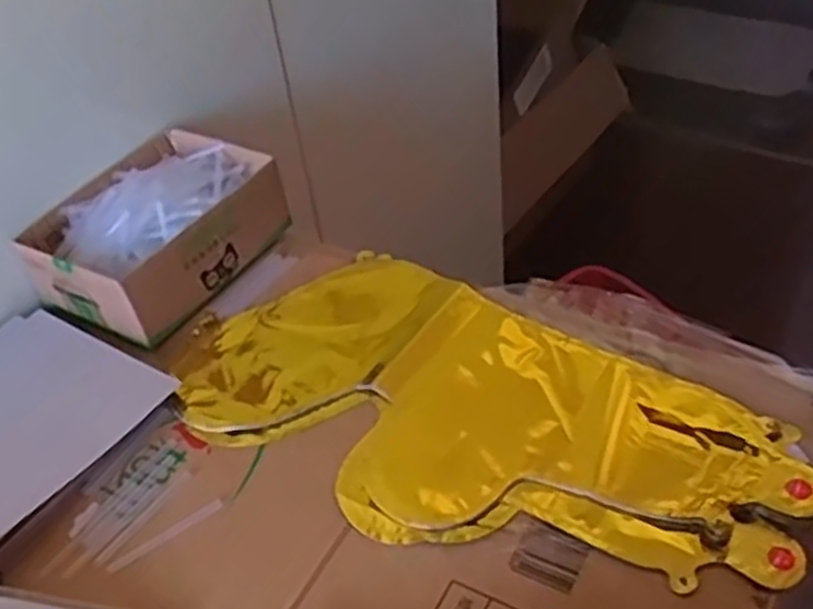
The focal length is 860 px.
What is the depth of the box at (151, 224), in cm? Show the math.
Edge pixels: (65, 312), (263, 152)
True size ≈ 20.9 cm
Size in the image = √((263 - 65)² + (312 - 152)²) = 255 px
Distance = focal length · true size / size in the image = 860 · 20.9 / 255 = 70.5 cm
